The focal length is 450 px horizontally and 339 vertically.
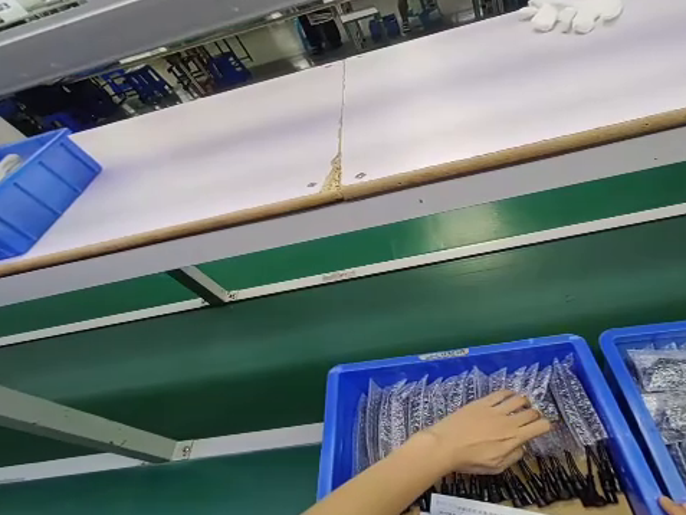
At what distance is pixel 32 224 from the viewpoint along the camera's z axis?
434 mm

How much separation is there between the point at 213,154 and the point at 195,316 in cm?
83.4

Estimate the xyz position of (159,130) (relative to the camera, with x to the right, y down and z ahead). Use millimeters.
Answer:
(-218, -206, 572)

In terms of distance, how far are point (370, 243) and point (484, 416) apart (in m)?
0.77

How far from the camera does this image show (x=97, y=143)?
0.63 m

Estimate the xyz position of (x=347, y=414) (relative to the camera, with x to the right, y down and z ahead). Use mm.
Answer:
(10, 291, 638)

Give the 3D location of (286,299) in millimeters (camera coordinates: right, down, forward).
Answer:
(-124, 129, 1072)

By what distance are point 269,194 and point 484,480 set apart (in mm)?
542

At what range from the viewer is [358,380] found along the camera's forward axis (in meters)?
0.66

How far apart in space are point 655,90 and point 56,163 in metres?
0.53

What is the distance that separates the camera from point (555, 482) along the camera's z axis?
51.9cm

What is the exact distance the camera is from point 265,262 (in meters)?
1.35

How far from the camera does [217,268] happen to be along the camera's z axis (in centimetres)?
137.1

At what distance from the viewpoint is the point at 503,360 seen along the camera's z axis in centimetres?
62.7

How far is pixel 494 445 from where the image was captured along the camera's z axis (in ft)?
1.59

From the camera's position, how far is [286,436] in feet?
2.79
